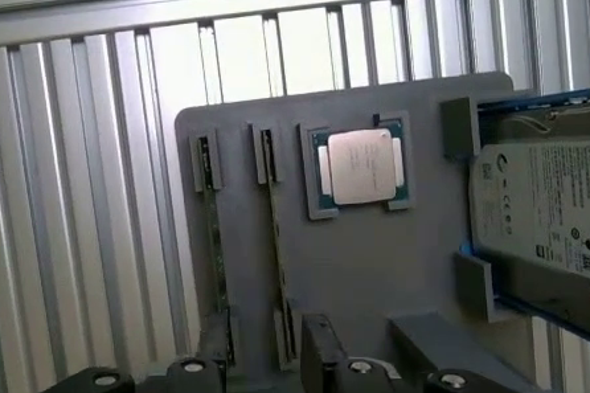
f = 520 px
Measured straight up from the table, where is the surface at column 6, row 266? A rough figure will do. 0 inches.
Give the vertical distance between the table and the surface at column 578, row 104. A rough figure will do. 4 inches.
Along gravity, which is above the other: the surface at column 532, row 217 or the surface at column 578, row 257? The surface at column 578, row 257.
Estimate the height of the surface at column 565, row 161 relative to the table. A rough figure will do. 4 inches.
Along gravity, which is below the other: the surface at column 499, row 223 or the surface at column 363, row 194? The surface at column 363, row 194.
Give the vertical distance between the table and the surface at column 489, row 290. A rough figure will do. 2 inches.
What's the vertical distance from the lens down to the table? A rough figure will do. 13 inches.
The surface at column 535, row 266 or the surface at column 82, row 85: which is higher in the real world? The surface at column 535, row 266.
